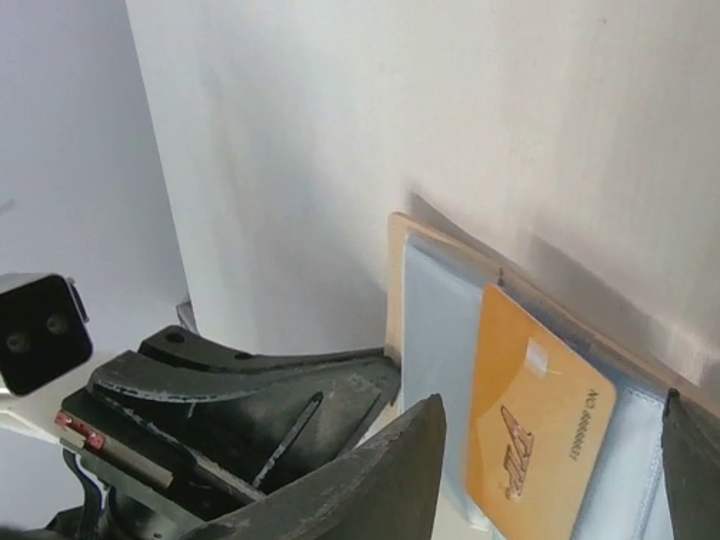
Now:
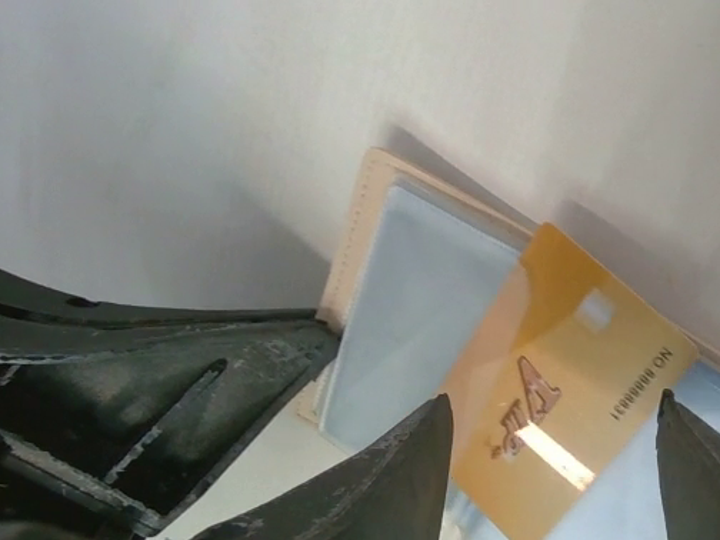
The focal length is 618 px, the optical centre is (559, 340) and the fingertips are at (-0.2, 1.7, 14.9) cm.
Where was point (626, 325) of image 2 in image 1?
[560, 369]
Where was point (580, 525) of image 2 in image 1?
out of view
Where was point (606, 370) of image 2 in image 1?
[558, 414]
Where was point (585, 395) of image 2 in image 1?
[549, 438]
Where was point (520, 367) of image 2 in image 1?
[503, 416]
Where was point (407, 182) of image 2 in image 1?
[415, 238]
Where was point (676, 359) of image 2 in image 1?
[602, 398]
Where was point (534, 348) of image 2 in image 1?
[507, 398]
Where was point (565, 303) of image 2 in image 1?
[516, 354]
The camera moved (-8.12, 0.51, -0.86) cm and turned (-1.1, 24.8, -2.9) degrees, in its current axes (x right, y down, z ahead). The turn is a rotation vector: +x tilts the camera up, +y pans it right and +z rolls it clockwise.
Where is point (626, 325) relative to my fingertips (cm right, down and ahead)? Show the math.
Match in image 1: (560, 369)
Lens distortion: small
Corrected for the turn = (560, 369) rotated by (1.1, -24.8, 2.9) degrees = (273, 352)
Shift in x = 273 − 626 = -353 px
Pixels from centre = 273 − 559 = -286 px
Depth = (focal length × move right − pixels from centre × move ahead) / shift = (618 × (-8.12) − (-286) × (-0.86)) / (-353) = (-5018.16 − 245.96) / (-353) = -5264.12 / (-353) = 14.9 cm
Right of the camera = (x − centre x) × depth / focal length = (626 − 559) × 14.9 / 618 = 1.6 cm
Down from the camera = (y − centre y) × depth / focal length = (325 − 340) × 14.9 / 618 = -0.4 cm
Offset = (right, down, depth) − fingertips = (1.6, -0.4, 14.9) − (-0.2, 1.7, 14.9) = (1.8, -2.1, 0.0) cm
Would the fingertips close on that exact spot? no
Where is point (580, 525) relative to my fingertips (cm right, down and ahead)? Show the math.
Match in image 1: out of view, so can't triangulate
Estimated depth ≈ 18.3 cm
Right of the camera = (x − centre x) × depth / focal length = (580 − 559) × 18.3 / 618 = 0.6 cm
Down from the camera = (y − centre y) × depth / focal length = (525 − 340) × 18.3 / 618 = 5.5 cm
Offset = (right, down, depth) − fingertips = (0.6, 5.5, 18.3) − (-0.2, 1.7, 14.9) = (0.8, 3.8, 3.4) cm
Would the fingertips close on that exact spot? no
